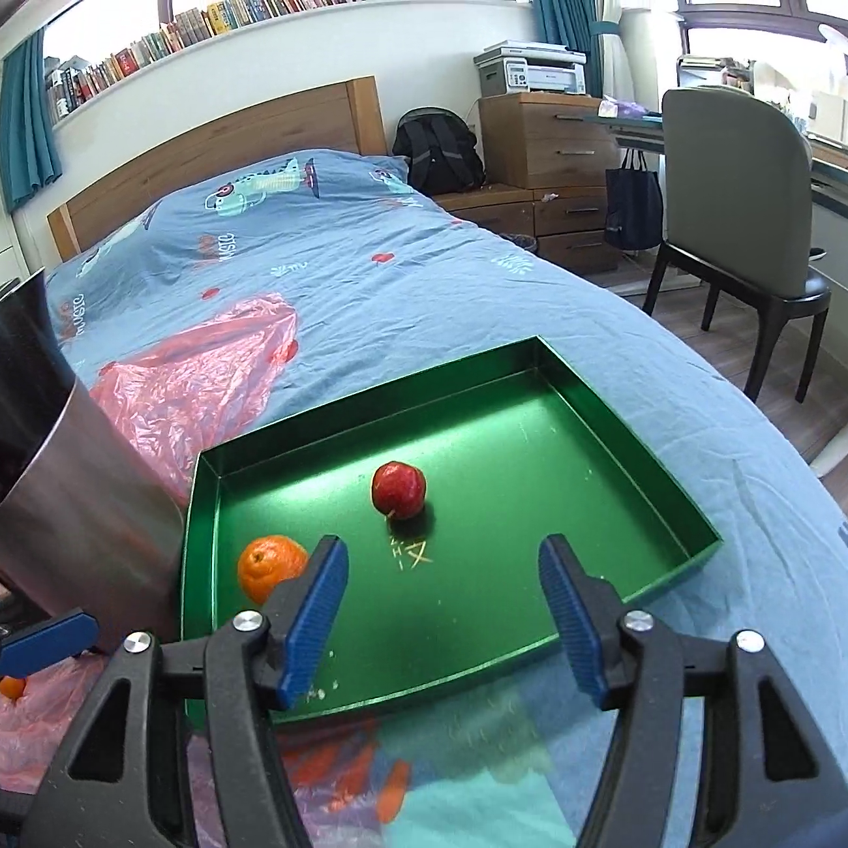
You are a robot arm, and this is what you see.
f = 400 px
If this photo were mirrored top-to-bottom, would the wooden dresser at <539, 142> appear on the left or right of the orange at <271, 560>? right
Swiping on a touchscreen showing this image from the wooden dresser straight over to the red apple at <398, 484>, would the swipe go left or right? left
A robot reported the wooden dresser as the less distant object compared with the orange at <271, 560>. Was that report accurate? no
